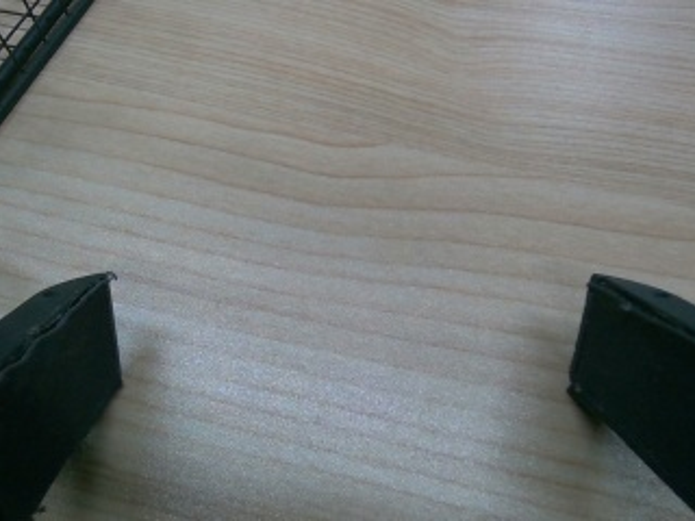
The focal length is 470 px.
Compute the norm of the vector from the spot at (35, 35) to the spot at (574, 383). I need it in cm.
17 centimeters

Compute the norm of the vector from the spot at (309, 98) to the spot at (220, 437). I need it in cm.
9 centimeters

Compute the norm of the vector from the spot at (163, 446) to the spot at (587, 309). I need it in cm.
8 centimeters

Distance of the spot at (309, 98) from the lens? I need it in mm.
130 millimeters

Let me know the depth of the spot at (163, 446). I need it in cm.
9 centimeters

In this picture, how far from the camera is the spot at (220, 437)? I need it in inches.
4 inches

